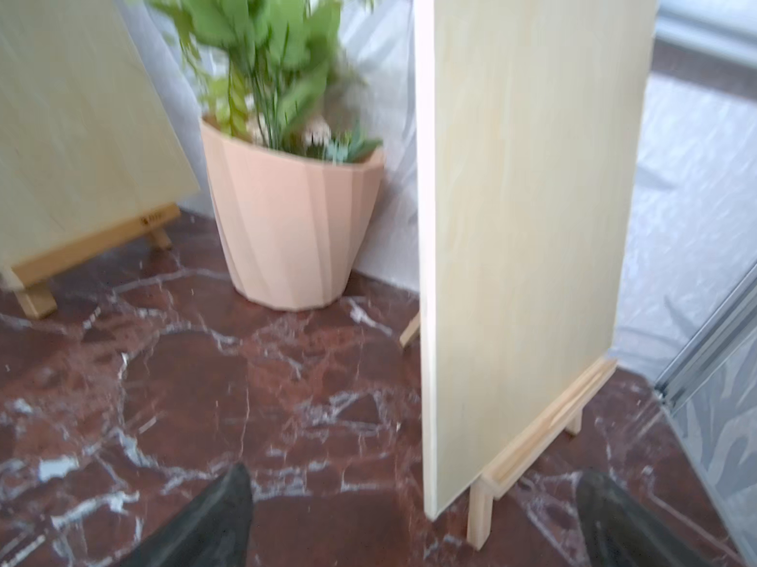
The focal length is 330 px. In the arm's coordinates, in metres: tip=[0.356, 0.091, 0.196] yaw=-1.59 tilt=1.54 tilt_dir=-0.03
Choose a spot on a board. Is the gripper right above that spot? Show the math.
Board: at (533, 73)
Spot straight below the gripper: below the picture
Gap right in the picture ≈ 0.040 m
Gap up in the picture ≈ 0.148 m
Picture right, in the arm's axes = (cos(yaw), sin(yaw)) = (cos(-1.59), sin(-1.59)) = (-0.019, -1.000)
Picture up, in the arm's axes = (-sin(yaw), cos(yaw)) = (1.000, -0.019)
Move = gap right × picture right + gap up × picture up = 0.040 × (-0.019, -1.000) + 0.148 × (1.000, -0.019) = (0.147, -0.043) m
New position = tip + move = (0.356, 0.091) + (0.147, -0.043) = (0.503, 0.048) m
Length of the move = √(0.147² + (-0.043)²) = 0.153 m
Lined up (within 0.02 m)? 0.153 ≥ 0.02, so no
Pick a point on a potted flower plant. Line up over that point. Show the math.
Potted flower plant: at (294, 178)
Spot straight below the gripper: below the picture
Gap right in the picture ≈ -0.117 m
Gap up in the picture ≈ 0.259 m
Picture right, in the arm's axes = (cos(yaw), sin(yaw)) = (cos(-1.59), sin(-1.59)) = (-0.019, -1.000)
Picture up, in the arm's axes = (-sin(yaw), cos(yaw)) = (1.000, -0.019)
Move = gap right × picture right + gap up × picture up = -0.117 × (-0.019, -1.000) + 0.259 × (1.000, -0.019) = (0.261, 0.112) m
New position = tip + move = (0.356, 0.091) + (0.261, 0.112) = (0.617, 0.203) m
Length of the move = √(0.261² + 0.112²) = 0.284 m
Lined up already (within 0.02 m)? 0.284 ≥ 0.02, so no
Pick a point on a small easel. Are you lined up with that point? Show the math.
Small easel: at (42, 262)
Spot straight below the gripper: below the picture
Gap right in the picture ≈ -0.331 m
Gap up in the picture ≈ 0.218 m
Picture right, in the arm's axes = (cos(yaw), sin(yaw)) = (cos(-1.59), sin(-1.59)) = (-0.019, -1.000)
Picture up, in the arm's axes = (-sin(yaw), cos(yaw)) = (1.000, -0.019)
Move = gap right × picture right + gap up × picture up = -0.331 × (-0.019, -1.000) + 0.218 × (1.000, -0.019) = (0.224, 0.327) m
New position = tip + move = (0.356, 0.091) + (0.224, 0.327) = (0.580, 0.418) m
Length of the move = √(0.224² + 0.327²) = 0.396 m
Lined up (within 0.02 m)? 0.396 ≥ 0.02, so no
